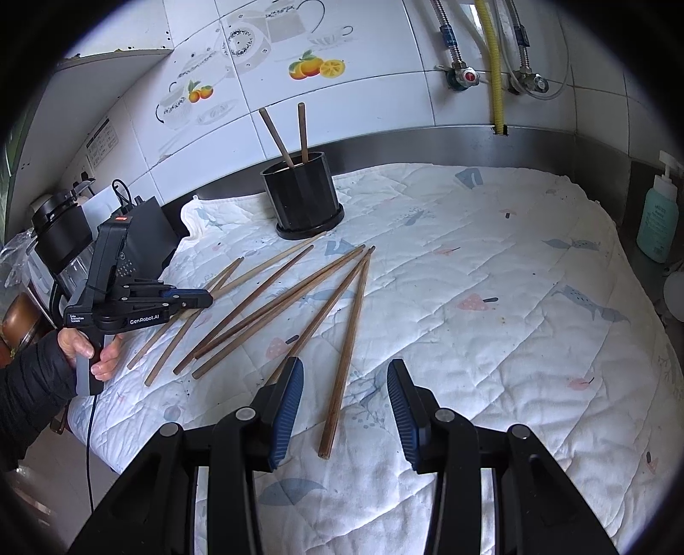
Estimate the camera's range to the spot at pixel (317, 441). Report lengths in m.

roughly 0.154 metres

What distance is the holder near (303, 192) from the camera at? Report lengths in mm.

roughly 344 millimetres

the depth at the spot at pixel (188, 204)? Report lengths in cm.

roughly 48.3 centimetres

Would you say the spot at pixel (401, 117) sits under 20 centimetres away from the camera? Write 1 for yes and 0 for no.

0

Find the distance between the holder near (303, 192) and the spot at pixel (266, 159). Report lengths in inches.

roughly 7.9 inches

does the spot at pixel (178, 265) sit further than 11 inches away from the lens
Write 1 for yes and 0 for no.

1

